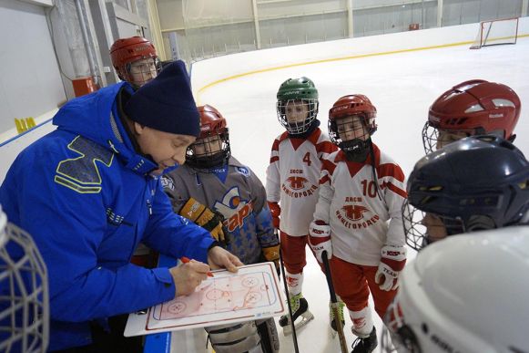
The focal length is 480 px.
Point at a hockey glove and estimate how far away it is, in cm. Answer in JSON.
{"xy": [206, 220], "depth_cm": 184.1}
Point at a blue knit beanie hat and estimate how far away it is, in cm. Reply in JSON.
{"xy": [167, 103], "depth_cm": 131.2}
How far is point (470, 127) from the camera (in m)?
1.594
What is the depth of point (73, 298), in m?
1.156
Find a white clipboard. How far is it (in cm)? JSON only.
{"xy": [217, 303], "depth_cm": 128.5}
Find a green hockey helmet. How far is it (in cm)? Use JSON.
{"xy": [297, 105], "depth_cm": 222.6}
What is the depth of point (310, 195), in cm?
224.2
